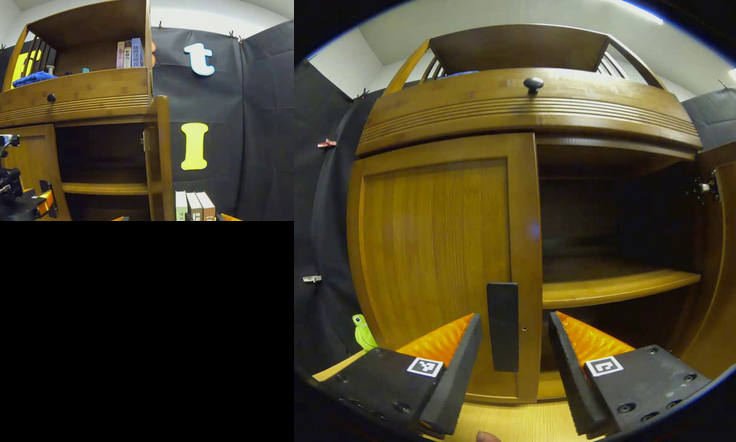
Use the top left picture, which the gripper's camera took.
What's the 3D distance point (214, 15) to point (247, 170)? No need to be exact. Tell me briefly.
Around 142 cm.

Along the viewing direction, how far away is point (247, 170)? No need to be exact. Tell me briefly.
Its depth is about 90 cm.

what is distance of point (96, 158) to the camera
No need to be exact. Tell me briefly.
Around 80 cm.

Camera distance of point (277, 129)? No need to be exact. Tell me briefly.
Maybe 75 cm.

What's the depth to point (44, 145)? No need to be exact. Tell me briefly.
I'd estimate 45 cm.

